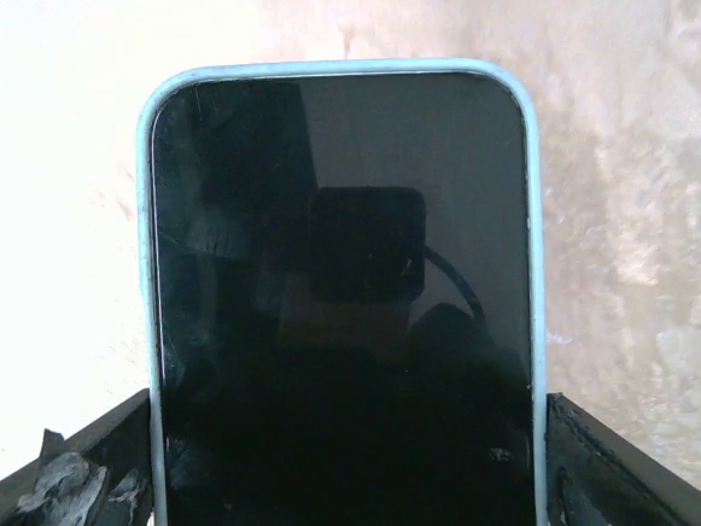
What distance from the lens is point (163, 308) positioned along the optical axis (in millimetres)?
84

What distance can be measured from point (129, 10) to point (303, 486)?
0.555 feet

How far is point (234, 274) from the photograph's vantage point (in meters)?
0.084

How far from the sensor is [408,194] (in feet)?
0.275

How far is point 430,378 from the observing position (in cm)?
8.5

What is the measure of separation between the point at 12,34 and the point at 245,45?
0.261ft

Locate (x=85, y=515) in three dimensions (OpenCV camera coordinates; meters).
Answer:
(-0.037, 0.035, 0.065)

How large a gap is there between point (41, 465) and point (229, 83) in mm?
65

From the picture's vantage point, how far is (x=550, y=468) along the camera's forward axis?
0.084 m

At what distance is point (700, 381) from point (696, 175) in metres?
0.080

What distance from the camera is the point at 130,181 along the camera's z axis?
0.531 feet

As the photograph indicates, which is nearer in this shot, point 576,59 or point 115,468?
point 115,468

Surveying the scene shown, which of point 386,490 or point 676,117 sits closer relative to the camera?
point 386,490

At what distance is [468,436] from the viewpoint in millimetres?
85

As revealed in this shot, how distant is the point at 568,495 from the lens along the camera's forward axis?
0.080m

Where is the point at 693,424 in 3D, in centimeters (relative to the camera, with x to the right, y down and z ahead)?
(12.9, 6.1, 18.0)

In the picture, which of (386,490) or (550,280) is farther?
(550,280)

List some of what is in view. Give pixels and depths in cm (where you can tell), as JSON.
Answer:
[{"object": "pale blue rubbery phone case", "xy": [337, 68], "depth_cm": 8.4}, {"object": "black glass phone", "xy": [342, 309]}]
